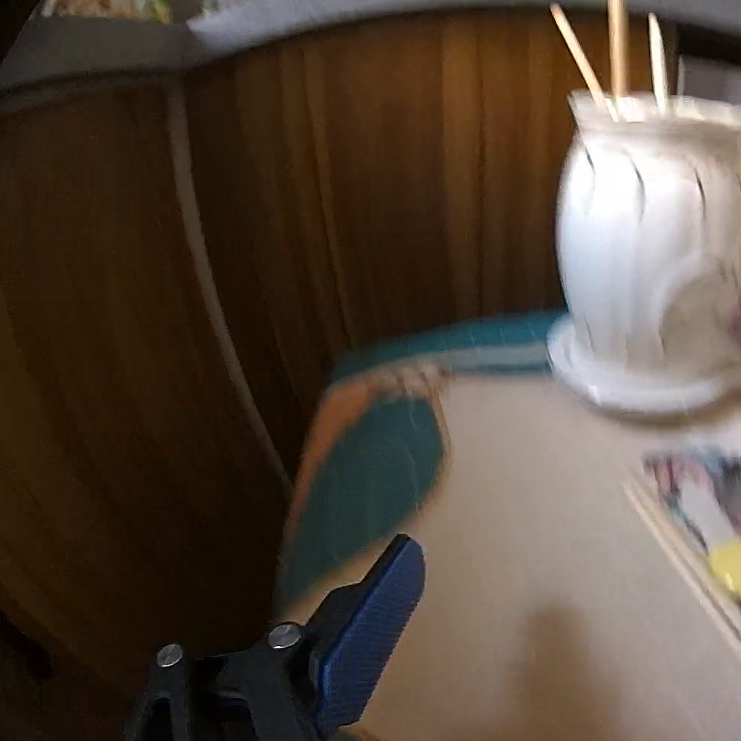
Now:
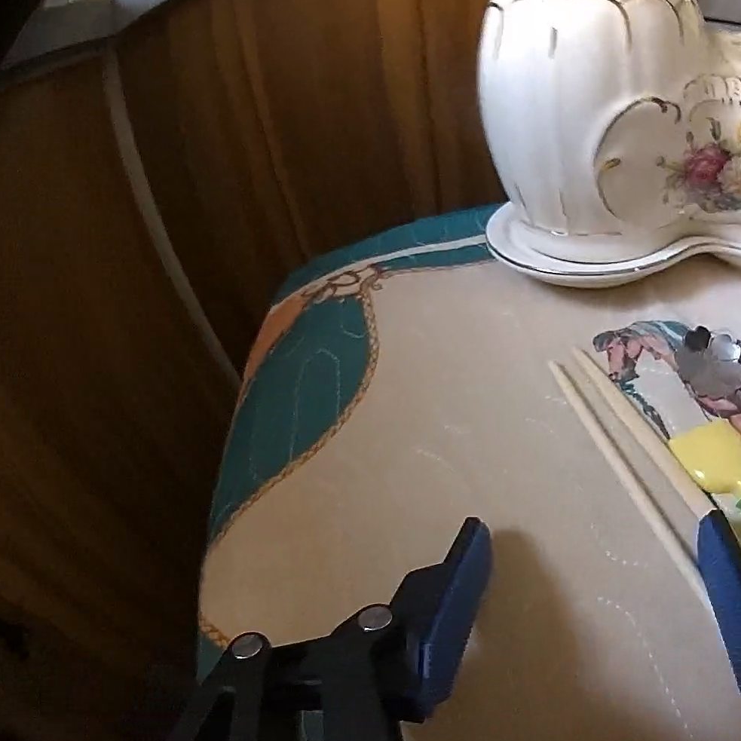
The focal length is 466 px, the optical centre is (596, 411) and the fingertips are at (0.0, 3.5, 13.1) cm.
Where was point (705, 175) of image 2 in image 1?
out of view
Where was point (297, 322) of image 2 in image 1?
[366, 416]
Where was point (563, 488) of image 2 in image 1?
[618, 588]
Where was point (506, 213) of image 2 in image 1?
[566, 334]
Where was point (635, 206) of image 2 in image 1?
[687, 350]
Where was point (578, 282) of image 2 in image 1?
[635, 413]
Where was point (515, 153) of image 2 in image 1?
[591, 295]
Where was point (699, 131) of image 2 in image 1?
out of view
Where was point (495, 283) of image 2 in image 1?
[555, 401]
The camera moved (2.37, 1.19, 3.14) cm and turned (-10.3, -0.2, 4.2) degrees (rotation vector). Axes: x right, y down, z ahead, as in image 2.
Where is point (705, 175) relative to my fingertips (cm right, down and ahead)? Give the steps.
In image 1: out of view, so can't triangulate
Depth ≈ 16.4 cm
Right of the camera ≈ 4.3 cm
Down from the camera ≈ -9.4 cm
Offset = (right, down, depth) - fingertips = (4.3, -9.4, 16.4) - (0.0, 3.5, 13.1) = (4.3, -12.9, 3.3) cm
Is that point where the fingertips would close? no
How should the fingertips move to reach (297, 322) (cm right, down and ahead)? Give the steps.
In image 1: (366, 416)
Lens distortion: too large to triangulate
Depth ≈ 19.0 cm
Right of the camera ≈ -14.6 cm
Down from the camera ≈ -4.4 cm
Offset = (right, down, depth) - fingertips = (-14.6, -4.4, 19.0) - (0.0, 3.5, 13.1) = (-14.6, -7.9, 5.9) cm
Is that point where the fingertips would close? no
